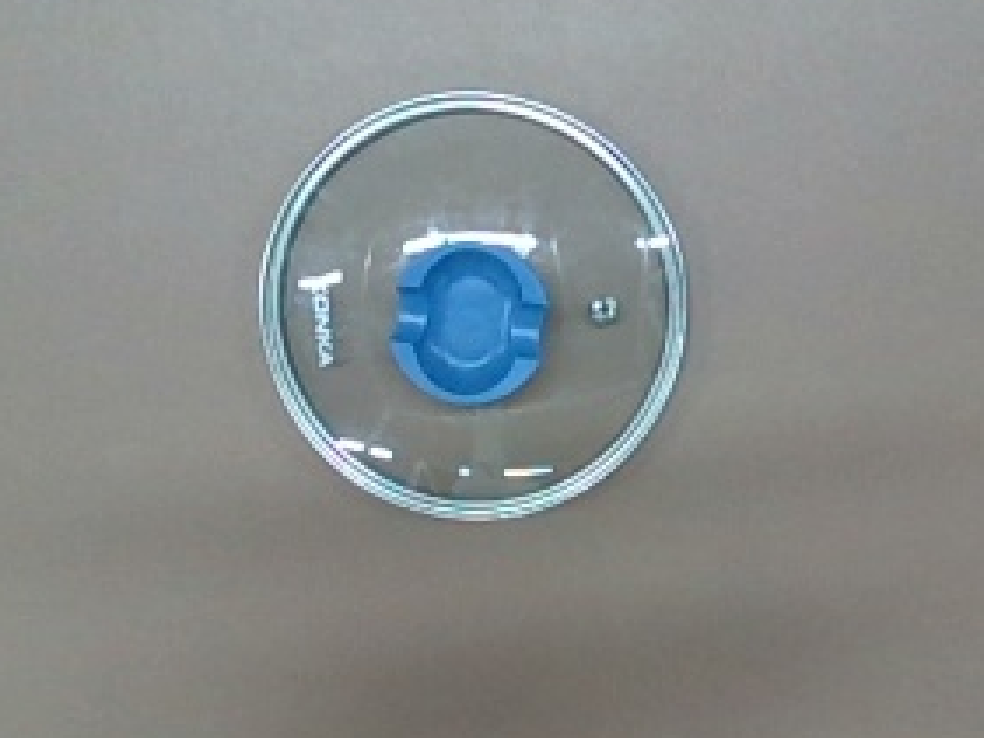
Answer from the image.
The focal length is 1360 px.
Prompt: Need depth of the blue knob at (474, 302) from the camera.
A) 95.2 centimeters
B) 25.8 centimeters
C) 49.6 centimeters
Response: C

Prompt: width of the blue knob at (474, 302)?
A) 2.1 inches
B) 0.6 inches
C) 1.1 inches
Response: A

